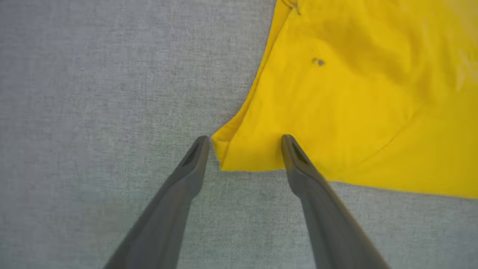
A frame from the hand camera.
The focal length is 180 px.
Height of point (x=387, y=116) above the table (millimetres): 0
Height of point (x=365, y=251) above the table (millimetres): 69
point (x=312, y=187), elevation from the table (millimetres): 47
